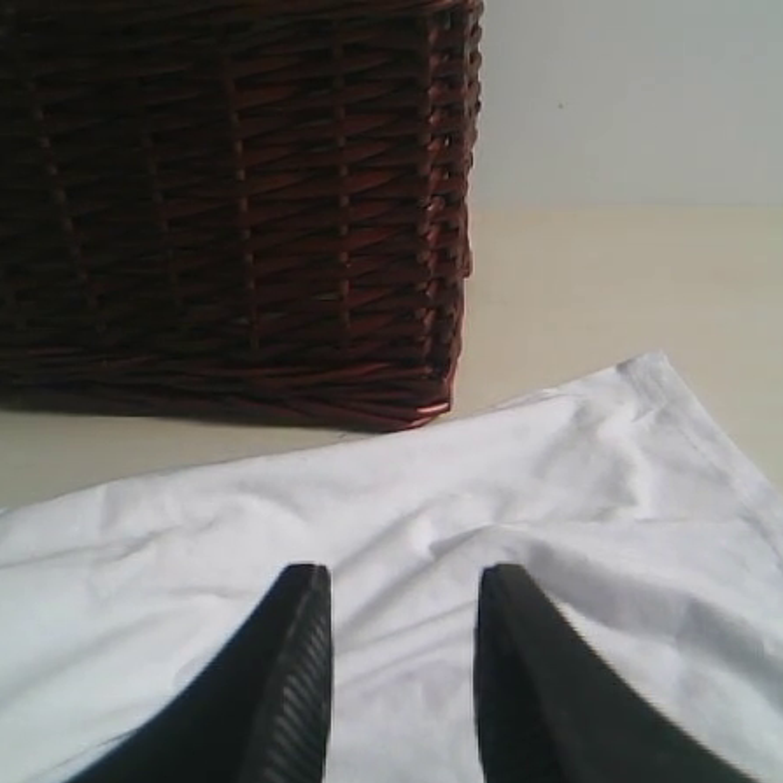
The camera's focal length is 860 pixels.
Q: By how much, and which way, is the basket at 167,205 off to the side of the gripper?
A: From here, 0.100 m to the left.
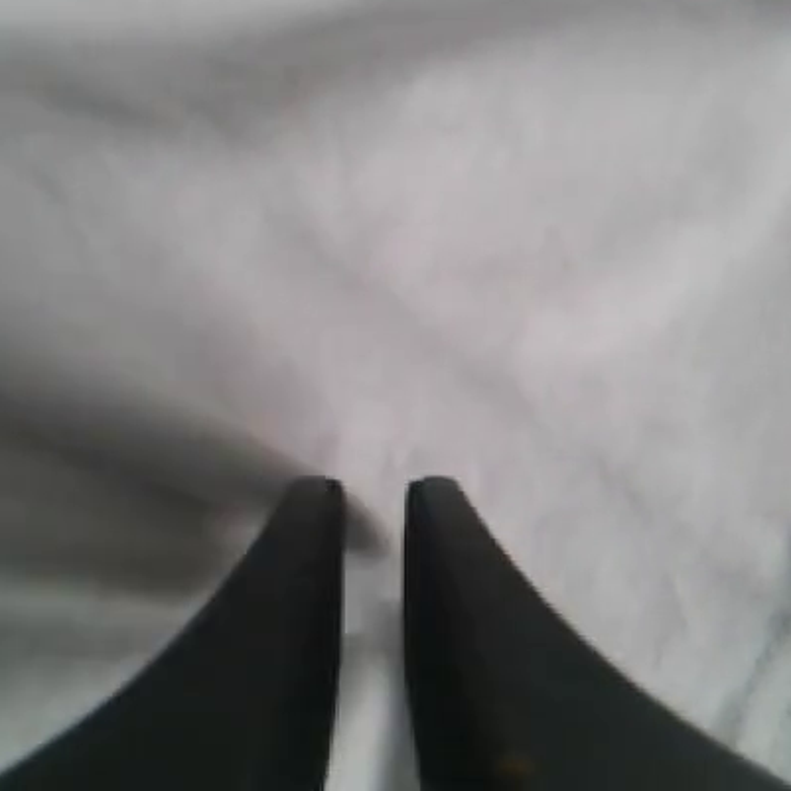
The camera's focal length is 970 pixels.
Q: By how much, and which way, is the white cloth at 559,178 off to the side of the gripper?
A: From here, 0.033 m to the right.
